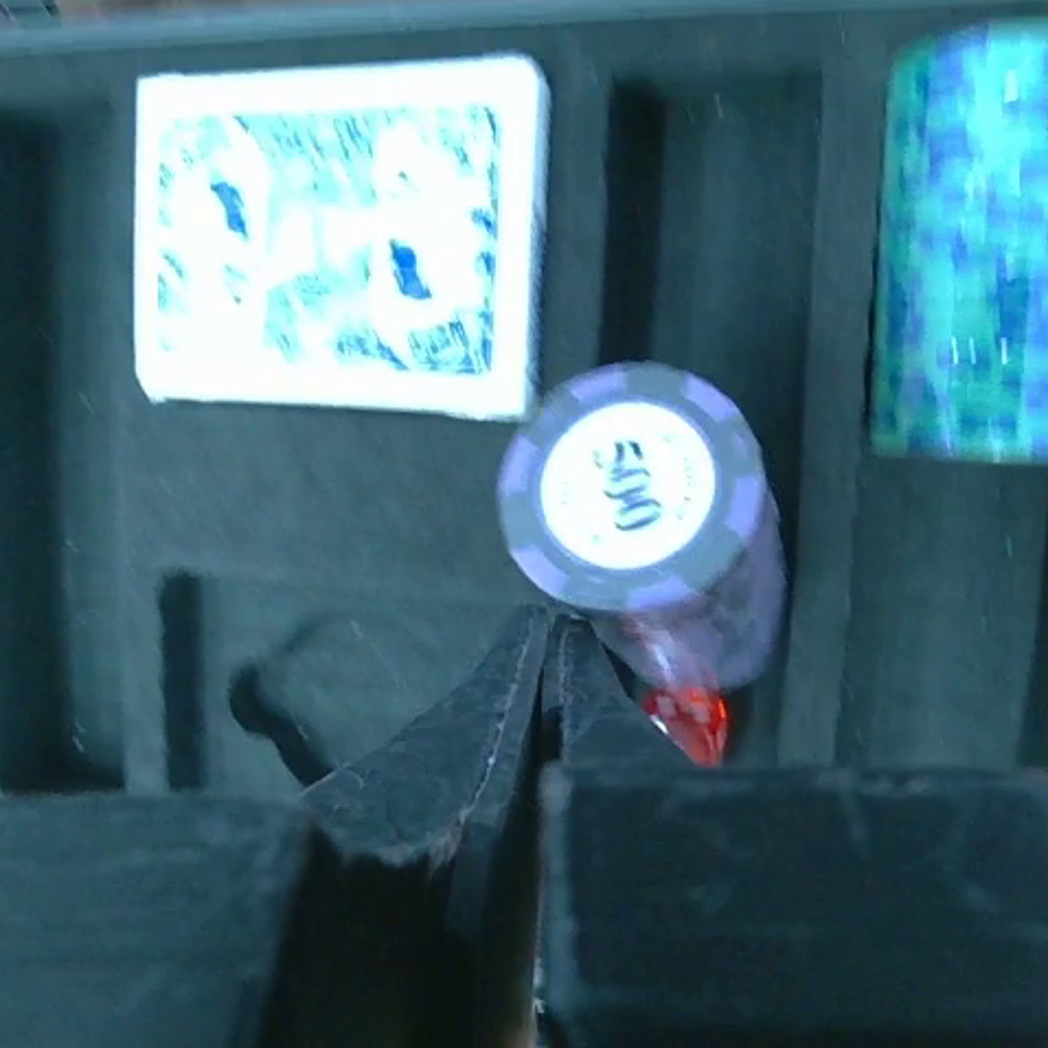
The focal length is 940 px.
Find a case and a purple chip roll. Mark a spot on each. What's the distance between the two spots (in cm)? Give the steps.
Case: at (12, 505), depth ≈ 23.9 cm
Purple chip roll: at (639, 509), depth ≈ 13.6 cm
Gap across the image ≈ 15.4 cm
Depth gap = 23.9 - 13.6 = 10.3 cm
Straight-line distance = √(gap across the image² + depth gap²) = √(15.4² + 10.3²) = 18.5 cm
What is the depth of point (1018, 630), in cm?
19.5
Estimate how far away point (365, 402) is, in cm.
19.5
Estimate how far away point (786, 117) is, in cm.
19.2
